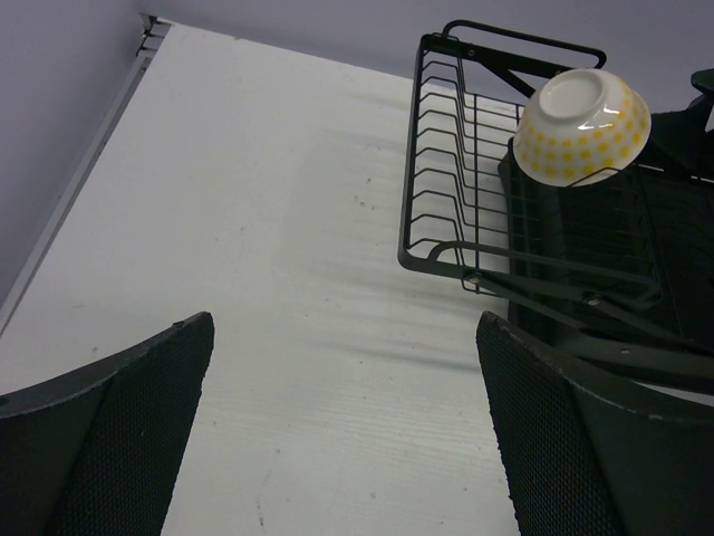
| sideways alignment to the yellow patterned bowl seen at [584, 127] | Right: 20.1 cm. |
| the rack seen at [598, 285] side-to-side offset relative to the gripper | Right: 19.2 cm. |
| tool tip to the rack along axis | 13.4 cm. |
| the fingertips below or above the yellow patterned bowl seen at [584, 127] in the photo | Below. |
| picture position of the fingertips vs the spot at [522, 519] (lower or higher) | Higher. |
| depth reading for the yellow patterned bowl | 37.4 cm. |
